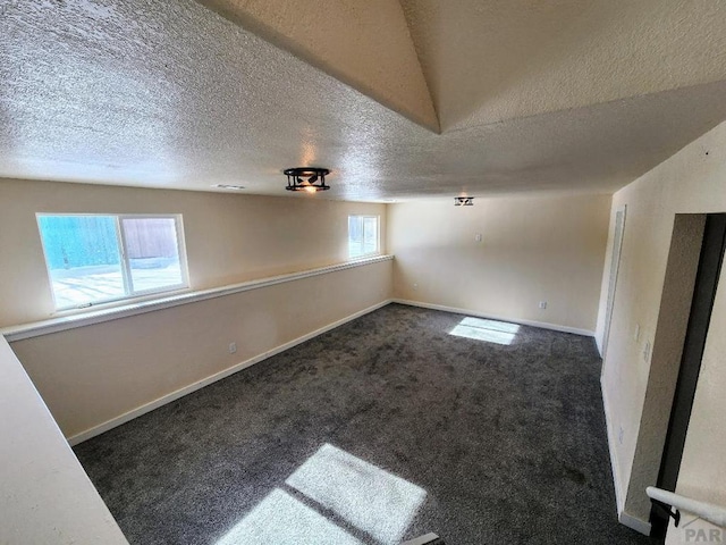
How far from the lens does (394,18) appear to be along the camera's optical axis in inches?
27.7

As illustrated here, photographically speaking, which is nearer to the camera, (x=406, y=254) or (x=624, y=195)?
(x=624, y=195)

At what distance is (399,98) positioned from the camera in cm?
79

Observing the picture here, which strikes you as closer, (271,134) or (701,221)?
(271,134)

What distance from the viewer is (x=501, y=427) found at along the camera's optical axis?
2.70m

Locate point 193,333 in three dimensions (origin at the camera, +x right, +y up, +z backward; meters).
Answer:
(-1.76, -0.63, -3.24)

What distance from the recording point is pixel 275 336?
4133mm

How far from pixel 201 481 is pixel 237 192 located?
269 centimetres

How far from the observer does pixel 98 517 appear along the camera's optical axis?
81 cm

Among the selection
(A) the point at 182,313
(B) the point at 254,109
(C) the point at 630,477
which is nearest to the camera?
(B) the point at 254,109

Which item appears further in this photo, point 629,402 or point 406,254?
point 406,254

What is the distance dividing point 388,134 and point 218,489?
95.3 inches

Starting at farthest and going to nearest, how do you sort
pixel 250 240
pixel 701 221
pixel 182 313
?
1. pixel 250 240
2. pixel 182 313
3. pixel 701 221

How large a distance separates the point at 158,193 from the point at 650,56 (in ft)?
11.5

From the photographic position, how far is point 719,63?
638mm

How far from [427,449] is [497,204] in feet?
13.4

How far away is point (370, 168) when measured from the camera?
1.85 meters

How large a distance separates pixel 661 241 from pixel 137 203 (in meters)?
3.90

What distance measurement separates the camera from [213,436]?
2.60 m

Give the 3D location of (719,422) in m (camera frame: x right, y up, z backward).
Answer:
(1.09, -0.46, -0.95)

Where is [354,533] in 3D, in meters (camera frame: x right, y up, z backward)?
(-0.05, -1.52, -1.81)

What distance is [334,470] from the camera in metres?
2.24

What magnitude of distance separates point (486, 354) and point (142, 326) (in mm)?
3897
